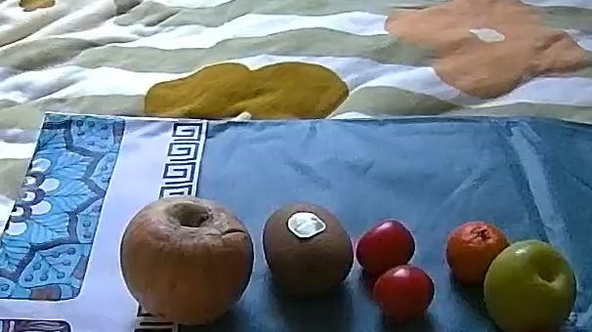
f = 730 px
If the photo is trimmed a little at a time from the bottom, which of the kiwi or the green apple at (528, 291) gets cut off first?
the green apple

Swinging the camera right or left would put the green apple farther from the centre of view. Which is it?
left

To help a person at the camera spot the kiwi, should I tell them it's right or left of the green apple?
left

